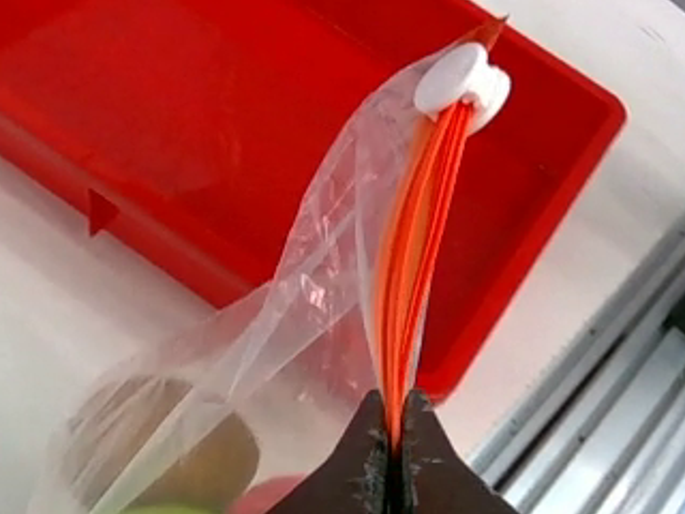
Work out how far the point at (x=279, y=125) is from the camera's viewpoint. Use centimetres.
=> 58.6 centimetres.
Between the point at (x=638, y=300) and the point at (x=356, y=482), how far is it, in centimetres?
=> 52.8 centimetres.
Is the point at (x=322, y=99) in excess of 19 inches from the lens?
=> Yes.
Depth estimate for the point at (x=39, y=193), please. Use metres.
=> 0.514 metres.
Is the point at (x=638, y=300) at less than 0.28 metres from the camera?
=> No.
